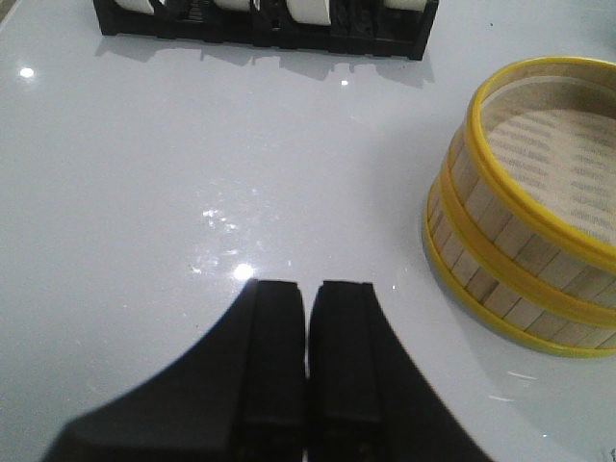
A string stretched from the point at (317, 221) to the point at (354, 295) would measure 0.33 m.
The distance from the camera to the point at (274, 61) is 0.59 m.
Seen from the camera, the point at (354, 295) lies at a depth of 0.11 m.
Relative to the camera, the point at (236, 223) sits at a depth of 0.43 m.
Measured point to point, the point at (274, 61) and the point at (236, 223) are 0.25 m apart.
